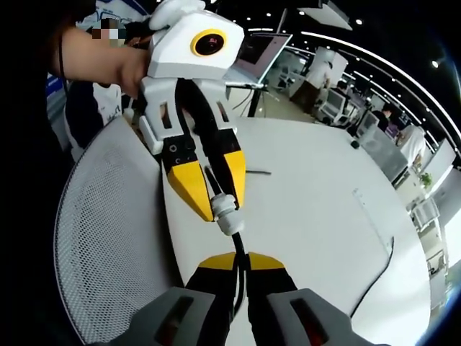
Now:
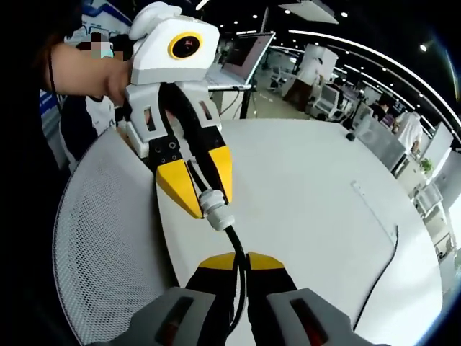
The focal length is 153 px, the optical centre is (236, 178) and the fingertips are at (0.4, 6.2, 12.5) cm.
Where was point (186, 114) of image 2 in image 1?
[203, 113]
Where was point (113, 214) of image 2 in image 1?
[118, 206]
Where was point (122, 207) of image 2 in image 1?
[128, 200]
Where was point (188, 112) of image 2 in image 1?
[205, 112]
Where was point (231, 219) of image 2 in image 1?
[241, 224]
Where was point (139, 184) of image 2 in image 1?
[146, 176]
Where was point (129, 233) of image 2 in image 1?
[133, 226]
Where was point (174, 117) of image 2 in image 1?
[190, 115]
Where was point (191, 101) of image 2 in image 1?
[209, 101]
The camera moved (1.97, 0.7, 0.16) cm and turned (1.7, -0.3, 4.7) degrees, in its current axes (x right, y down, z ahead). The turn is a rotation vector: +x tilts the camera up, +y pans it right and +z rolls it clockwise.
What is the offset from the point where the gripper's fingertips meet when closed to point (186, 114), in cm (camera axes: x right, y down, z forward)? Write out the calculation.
Match in image 1: (203, 113)
Lens distortion: too large to triangulate
Depth ≈ 13.7 cm
Right of the camera ≈ -4.9 cm
Down from the camera ≈ -6.4 cm
Offset = (right, down, depth) - fingertips = (-4.9, -6.4, 13.7) - (0.4, 6.2, 12.5) = (-5.3, -12.6, 1.2) cm
Would the fingertips close on that exact spot? no
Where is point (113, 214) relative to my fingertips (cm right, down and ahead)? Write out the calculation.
Match in image 1: (118, 206)
Lens distortion: too large to triangulate
Depth ≈ 18.4 cm
Right of the camera ≈ -19.9 cm
Down from the camera ≈ 5.8 cm
Offset = (right, down, depth) - fingertips = (-19.9, 5.8, 18.4) - (0.4, 6.2, 12.5) = (-20.3, -0.4, 5.9) cm
Would the fingertips close on that exact spot? no
